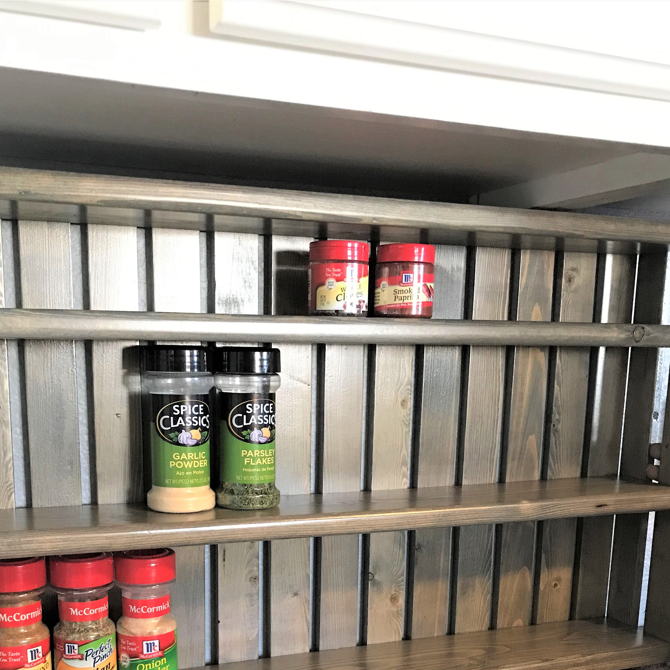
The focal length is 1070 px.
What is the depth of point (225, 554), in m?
0.844
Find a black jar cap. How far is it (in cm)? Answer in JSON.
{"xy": [246, 360], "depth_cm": 76.4}
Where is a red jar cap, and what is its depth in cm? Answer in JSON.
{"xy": [80, 571], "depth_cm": 74.4}
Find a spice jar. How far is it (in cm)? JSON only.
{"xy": [177, 428], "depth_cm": 75.4}
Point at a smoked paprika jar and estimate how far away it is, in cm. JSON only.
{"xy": [404, 280], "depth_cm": 78.6}
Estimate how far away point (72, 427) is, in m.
0.797
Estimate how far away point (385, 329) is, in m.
0.773
